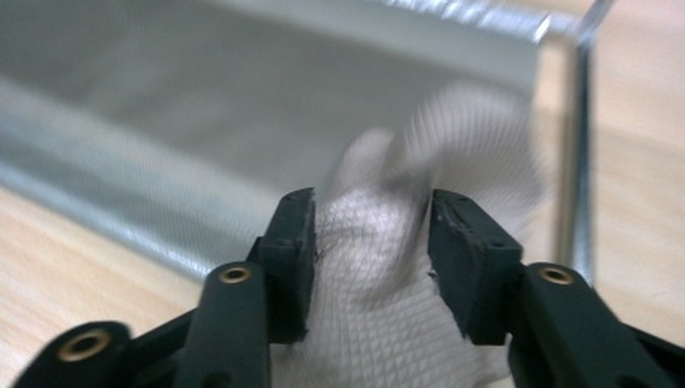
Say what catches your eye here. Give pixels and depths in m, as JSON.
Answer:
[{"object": "white cloth", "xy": [404, 267], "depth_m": 0.106}]

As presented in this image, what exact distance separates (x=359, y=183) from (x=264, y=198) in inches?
1.67

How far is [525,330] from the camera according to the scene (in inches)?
2.67

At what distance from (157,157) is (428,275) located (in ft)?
0.428

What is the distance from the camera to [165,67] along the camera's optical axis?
7.94 inches

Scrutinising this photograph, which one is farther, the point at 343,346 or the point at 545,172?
the point at 545,172

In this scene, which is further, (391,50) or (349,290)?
(391,50)

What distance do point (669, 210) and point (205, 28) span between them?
0.274 meters

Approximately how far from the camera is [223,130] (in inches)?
6.83

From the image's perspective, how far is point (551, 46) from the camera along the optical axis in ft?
0.797

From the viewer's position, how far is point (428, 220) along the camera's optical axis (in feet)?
0.393

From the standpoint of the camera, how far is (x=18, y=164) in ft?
0.506

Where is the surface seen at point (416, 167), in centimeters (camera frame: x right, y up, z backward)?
(2.9, 1.0, -13.9)

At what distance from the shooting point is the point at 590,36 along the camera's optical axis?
255mm

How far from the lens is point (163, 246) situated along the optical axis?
0.134m

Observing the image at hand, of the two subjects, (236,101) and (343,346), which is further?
(236,101)

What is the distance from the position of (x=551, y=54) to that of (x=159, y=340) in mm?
274

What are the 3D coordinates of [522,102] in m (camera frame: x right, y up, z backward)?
(0.104, 0.053, -0.202)
